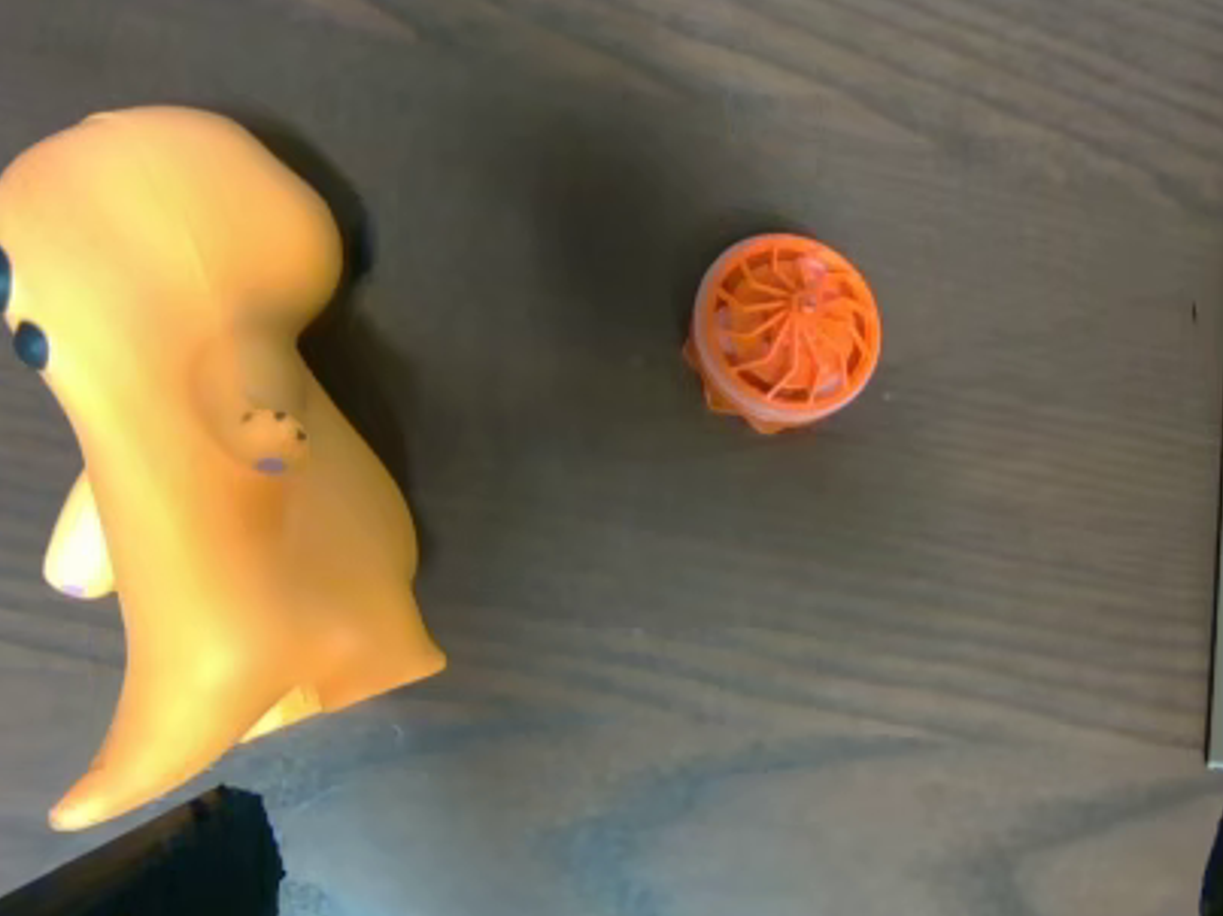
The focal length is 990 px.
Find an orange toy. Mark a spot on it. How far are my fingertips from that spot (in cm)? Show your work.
Where the fingertips would meet: at (717, 845), depth ≈ 9.5 cm
Orange toy: at (156, 256), depth ≈ 19.4 cm
Forward = object depth − fingertip depth = 19.4 − 9.5 = 9.9 cm
Right of the fingertips ≈ -11.2 cm
Down from the fingertips ≈ -8.1 cm
Distance = √(forward² + right² + down²) = √(9.9² + (-11.2)² + (-8.1)²) = 17.0 cm
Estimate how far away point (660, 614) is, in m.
0.267
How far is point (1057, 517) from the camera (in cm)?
30.2
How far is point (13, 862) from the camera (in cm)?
22.1
